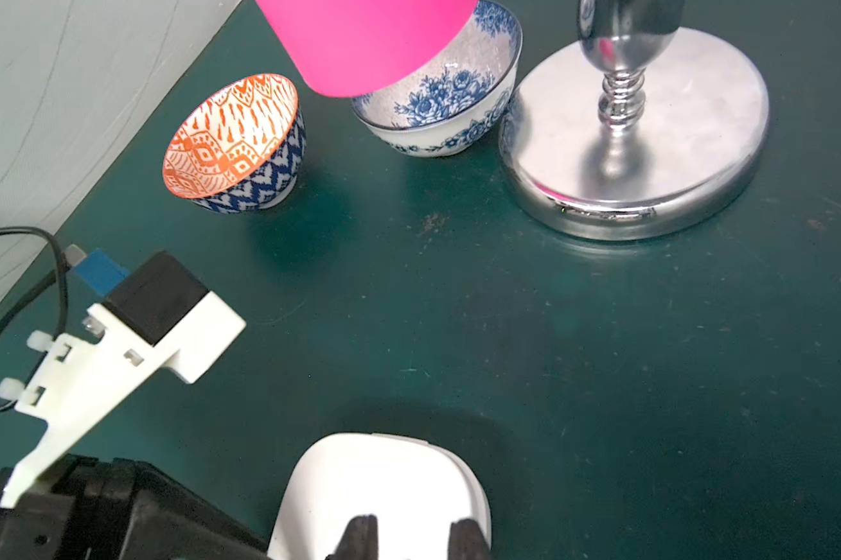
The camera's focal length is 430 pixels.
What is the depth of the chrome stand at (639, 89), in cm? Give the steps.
Real span ≈ 14.0 cm
Edges: (559, 51), (760, 147)
Span in pixels = √((760 − 559)² + (147 − 51)²) = 223 px
Depth = focal length × real span / span in pixels = 430 × 14.0 / 223 = 27.0 cm
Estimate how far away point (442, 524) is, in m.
0.18
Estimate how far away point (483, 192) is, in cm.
30.0
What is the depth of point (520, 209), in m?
0.28
